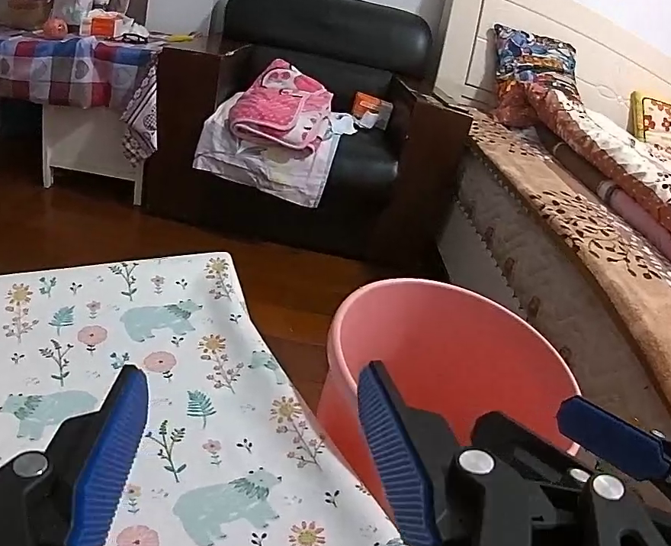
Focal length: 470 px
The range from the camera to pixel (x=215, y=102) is 1.22m.
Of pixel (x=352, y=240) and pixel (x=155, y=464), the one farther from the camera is pixel (x=352, y=240).
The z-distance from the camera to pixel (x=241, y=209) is 1.37m.
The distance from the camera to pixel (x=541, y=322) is 0.84m.
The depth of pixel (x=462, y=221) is 1.31m.
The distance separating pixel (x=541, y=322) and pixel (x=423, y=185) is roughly 0.62m.
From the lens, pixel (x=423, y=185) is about 1.34m away.
